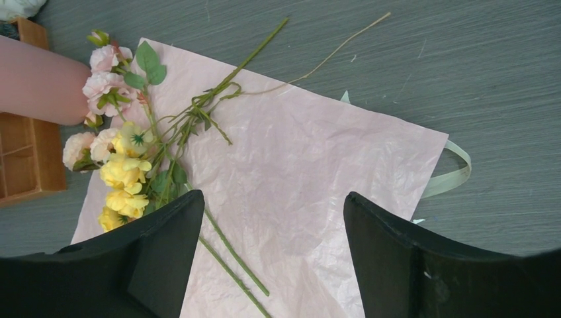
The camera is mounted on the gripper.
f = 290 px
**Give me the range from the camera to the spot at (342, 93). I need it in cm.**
About 42.0 cm.

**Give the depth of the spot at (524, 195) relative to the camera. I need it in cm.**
About 35.3 cm.

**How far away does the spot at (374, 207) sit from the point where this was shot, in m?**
About 0.116 m.

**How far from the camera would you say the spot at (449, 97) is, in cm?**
About 38.0 cm.

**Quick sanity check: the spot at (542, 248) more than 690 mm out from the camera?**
No.

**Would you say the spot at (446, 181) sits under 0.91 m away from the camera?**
Yes.

